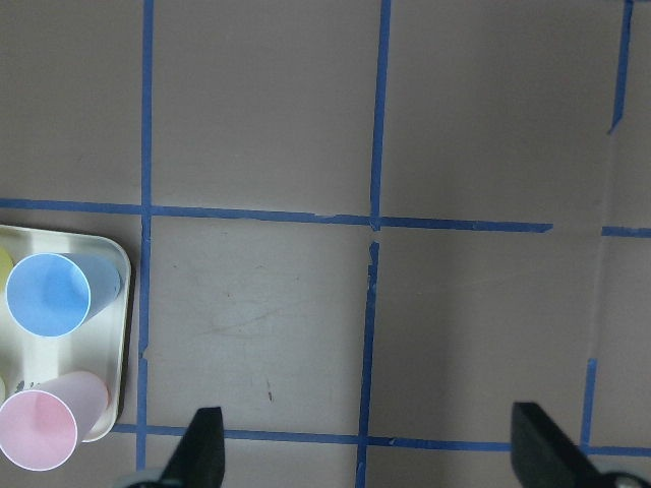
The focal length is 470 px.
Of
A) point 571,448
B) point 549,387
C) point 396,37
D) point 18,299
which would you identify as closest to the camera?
point 571,448

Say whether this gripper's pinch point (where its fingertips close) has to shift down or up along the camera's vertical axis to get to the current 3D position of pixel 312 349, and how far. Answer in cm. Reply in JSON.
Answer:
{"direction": "down", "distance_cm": 5.4}

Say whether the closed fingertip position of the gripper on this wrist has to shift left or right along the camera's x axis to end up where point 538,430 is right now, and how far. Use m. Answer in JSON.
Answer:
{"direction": "right", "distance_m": 0.044}

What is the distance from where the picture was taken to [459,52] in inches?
18.82

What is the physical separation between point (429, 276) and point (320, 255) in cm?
11.7

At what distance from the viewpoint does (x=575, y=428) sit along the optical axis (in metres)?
0.513

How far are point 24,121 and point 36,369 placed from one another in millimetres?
264

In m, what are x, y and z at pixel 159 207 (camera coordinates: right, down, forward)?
(-0.177, -0.040, 0.495)

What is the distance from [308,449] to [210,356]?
0.149 meters

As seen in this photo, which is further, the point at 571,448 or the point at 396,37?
the point at 396,37

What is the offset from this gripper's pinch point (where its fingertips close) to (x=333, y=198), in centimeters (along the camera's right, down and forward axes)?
(-0.7, -10.7, 33.2)

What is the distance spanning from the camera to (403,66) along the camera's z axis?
48.0 centimetres

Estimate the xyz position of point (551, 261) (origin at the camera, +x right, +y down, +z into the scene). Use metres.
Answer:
(0.235, 0.017, 0.497)

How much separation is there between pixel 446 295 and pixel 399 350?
0.077 m

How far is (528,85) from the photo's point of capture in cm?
48.1

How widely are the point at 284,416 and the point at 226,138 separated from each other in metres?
0.303

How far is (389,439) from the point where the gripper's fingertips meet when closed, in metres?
0.391

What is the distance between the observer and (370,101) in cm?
48.3

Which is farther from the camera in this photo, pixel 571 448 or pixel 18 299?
pixel 18 299

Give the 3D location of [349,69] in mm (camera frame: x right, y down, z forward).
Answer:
(21, -180, 480)

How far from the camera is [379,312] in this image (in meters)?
0.503

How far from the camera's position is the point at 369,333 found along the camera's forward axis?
505mm

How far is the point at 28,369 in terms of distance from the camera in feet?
1.670

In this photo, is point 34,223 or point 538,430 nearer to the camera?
point 538,430

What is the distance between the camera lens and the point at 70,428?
477mm

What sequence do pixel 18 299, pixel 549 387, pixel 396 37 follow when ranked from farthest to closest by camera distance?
pixel 549 387
pixel 396 37
pixel 18 299

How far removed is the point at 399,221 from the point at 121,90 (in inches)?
12.45
